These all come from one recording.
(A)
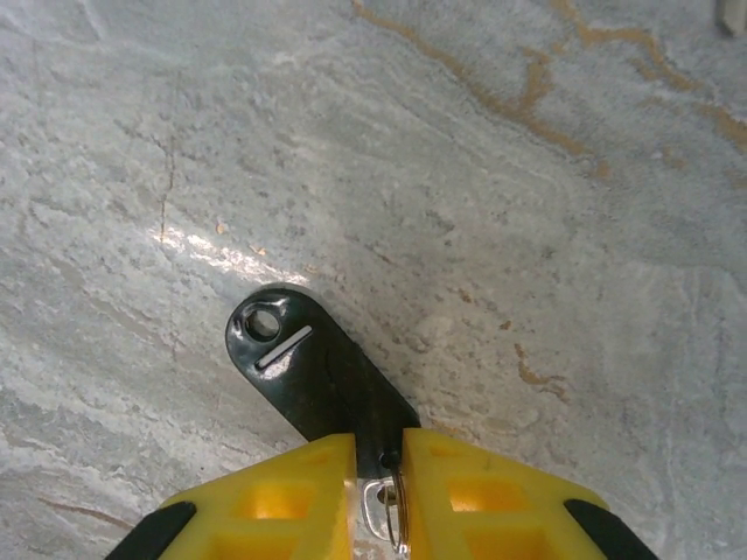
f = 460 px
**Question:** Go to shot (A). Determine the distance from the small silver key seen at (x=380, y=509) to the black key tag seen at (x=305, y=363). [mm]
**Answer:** approximately 42 millimeters

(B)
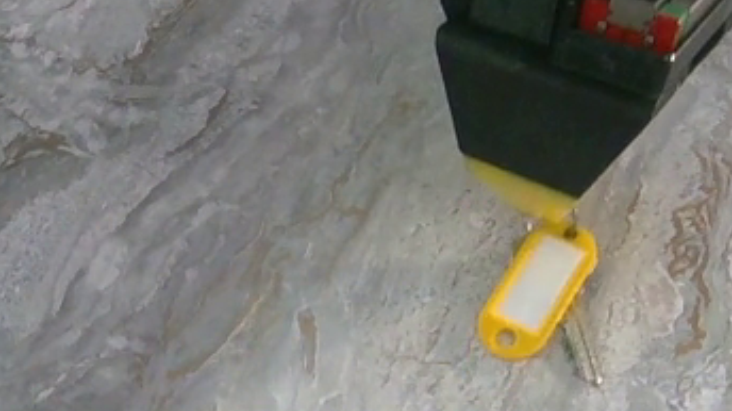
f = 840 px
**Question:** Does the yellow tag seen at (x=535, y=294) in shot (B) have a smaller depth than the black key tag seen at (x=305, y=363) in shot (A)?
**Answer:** no

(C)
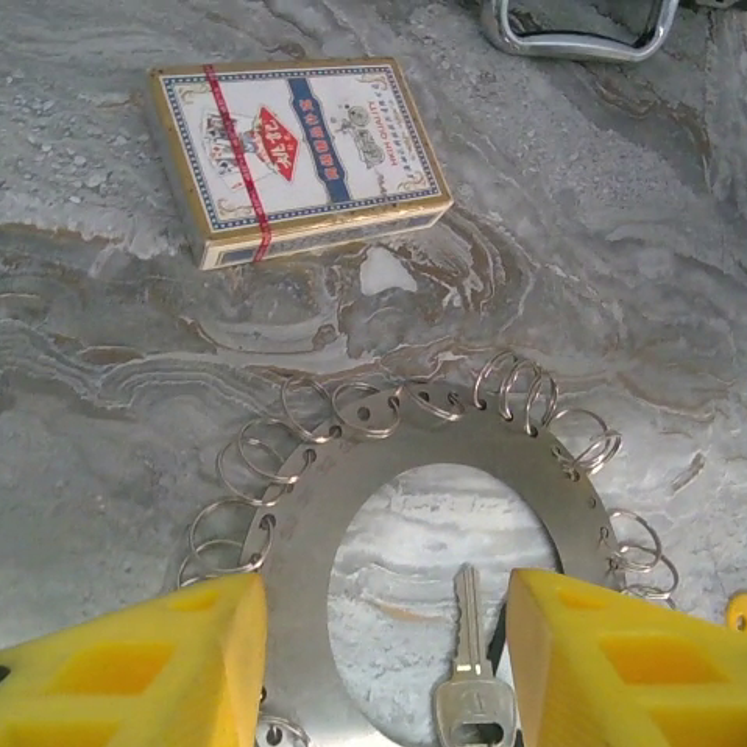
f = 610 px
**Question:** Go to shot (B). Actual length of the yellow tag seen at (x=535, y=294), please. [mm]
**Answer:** approximately 45 millimeters

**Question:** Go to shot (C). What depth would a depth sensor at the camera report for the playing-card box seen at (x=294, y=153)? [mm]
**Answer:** approximately 192 millimeters

